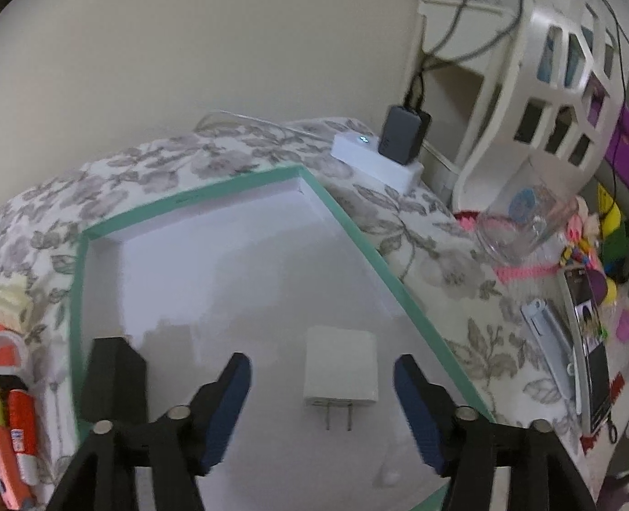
more distant of the spot at pixel (450, 94) / the black charger @ (113, 384): The spot at pixel (450, 94)
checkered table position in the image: No checkered table in view
viewer distance to the spot at pixel (113, 299): 18 centimeters
